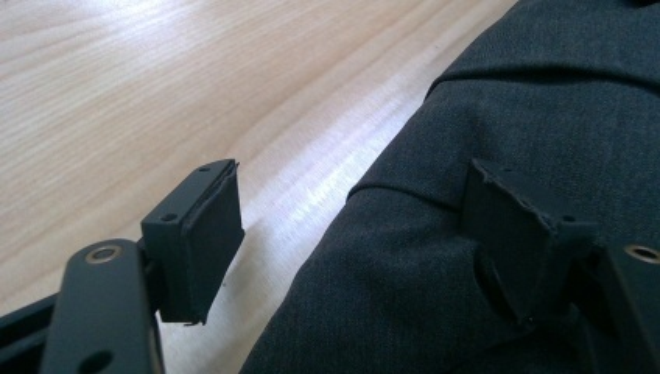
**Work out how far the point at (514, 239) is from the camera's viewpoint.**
7.9 cm

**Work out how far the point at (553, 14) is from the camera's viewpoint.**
15.5 cm

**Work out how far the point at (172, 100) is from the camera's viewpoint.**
14.4 cm

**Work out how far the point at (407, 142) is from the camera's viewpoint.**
12.1 cm

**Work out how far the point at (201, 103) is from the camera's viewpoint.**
14.4 cm

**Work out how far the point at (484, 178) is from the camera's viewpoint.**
9.0 cm

